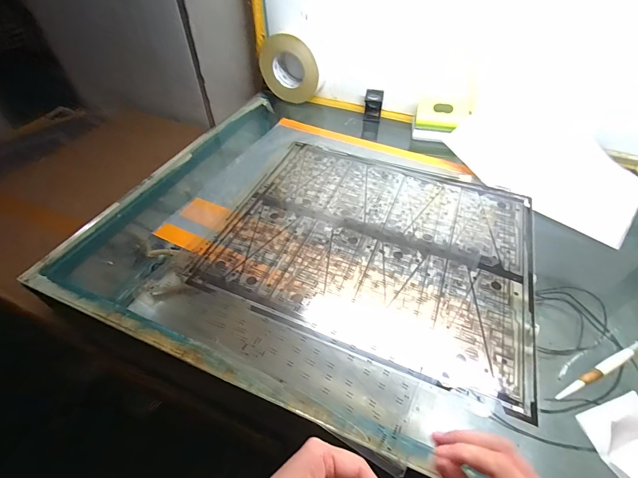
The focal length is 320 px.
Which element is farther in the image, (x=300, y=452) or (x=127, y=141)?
(x=127, y=141)

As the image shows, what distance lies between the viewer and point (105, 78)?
0.993m

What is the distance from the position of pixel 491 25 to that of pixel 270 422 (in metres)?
0.941

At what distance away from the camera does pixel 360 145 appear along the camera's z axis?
0.653 meters

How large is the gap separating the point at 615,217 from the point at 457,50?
1.569ft

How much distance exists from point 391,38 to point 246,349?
2.412 feet

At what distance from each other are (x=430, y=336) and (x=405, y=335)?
28mm

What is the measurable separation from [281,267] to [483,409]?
0.903 ft

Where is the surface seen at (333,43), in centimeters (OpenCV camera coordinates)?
(3.3, -42.8, 69.7)

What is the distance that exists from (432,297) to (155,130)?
1114 mm

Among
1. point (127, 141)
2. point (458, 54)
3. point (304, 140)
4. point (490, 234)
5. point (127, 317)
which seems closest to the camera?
point (127, 317)

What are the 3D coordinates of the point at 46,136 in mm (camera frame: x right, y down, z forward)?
(-1087, -409, 1296)

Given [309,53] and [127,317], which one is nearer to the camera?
[127,317]

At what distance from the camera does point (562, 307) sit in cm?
56.6

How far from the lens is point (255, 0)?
2.180 feet

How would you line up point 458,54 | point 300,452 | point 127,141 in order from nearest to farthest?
point 300,452 → point 458,54 → point 127,141

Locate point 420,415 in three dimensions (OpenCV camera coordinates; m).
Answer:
(0.099, 0.172, 0.310)

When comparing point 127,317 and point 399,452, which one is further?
point 127,317

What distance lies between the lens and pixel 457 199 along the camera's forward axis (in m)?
0.525

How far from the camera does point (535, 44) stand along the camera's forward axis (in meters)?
0.691

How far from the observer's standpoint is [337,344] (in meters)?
0.356

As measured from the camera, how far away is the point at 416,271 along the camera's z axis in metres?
0.425

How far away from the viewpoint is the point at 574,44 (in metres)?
0.672
